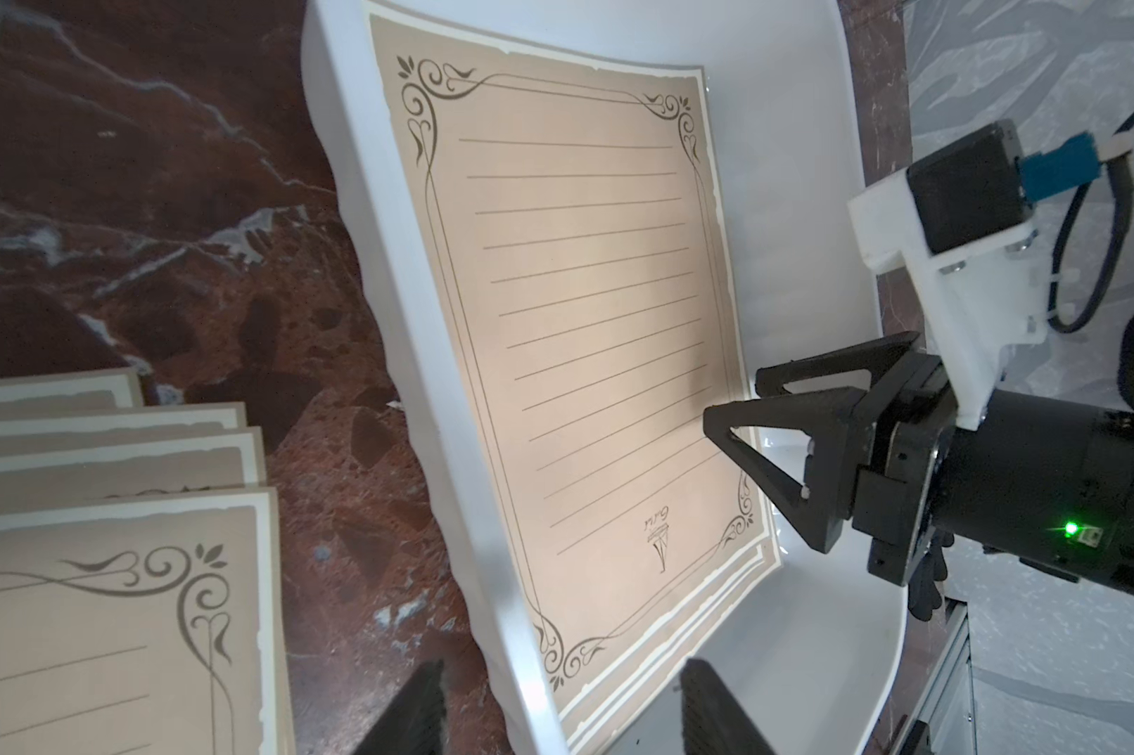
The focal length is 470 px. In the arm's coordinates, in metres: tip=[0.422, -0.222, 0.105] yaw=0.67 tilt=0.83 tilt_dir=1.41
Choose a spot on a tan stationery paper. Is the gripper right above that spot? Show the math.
Tan stationery paper: at (555, 151)
Spot straight below the gripper: (518, 655)
Gap right in the image ≈ 0.058 m
Gap up in the image ≈ 0.160 m
Image right, in the arm's axes = (cos(yaw), sin(yaw)) = (cos(0.67), sin(0.67)) = (0.784, 0.621)
Image up, in the arm's axes = (-sin(yaw), cos(yaw)) = (-0.621, 0.784)
Move = gap right * image right + gap up * image up = 0.058 * (0.784, 0.621) + 0.160 * (-0.621, 0.784) = (-0.054, 0.161) m
Goal = tip + move = (0.422, -0.222) + (-0.054, 0.161) = (0.368, -0.061) m
Distance to move = sqrt((-0.054)^2 + 0.161^2) = 0.170 m
Lined up (within 0.02 m)? 0.170 >= 0.02, so no
